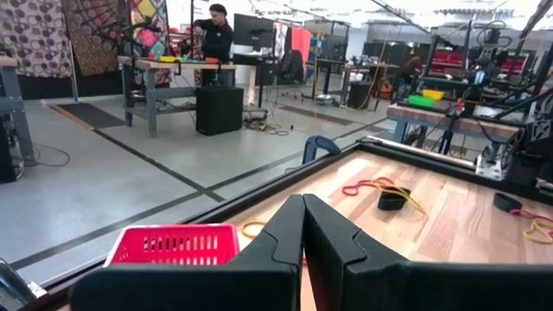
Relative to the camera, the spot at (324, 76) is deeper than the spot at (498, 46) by 4.01 m.
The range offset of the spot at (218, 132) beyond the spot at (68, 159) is 1.11 m.
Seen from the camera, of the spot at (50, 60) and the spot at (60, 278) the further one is the spot at (50, 60).
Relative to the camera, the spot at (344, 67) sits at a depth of 5.16 m.
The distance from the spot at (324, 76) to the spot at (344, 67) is 0.40 m.
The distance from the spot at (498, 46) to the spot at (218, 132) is 2.97 m.
